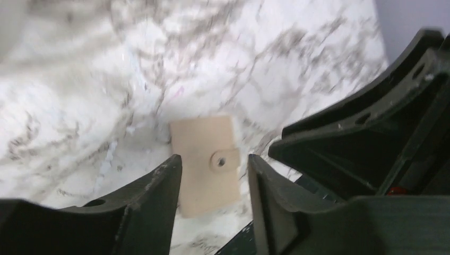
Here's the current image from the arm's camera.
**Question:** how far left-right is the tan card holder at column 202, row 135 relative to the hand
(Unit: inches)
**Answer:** Left by 0.8 in

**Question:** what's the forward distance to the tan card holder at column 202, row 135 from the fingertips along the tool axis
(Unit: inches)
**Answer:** Approximately 3.2 in

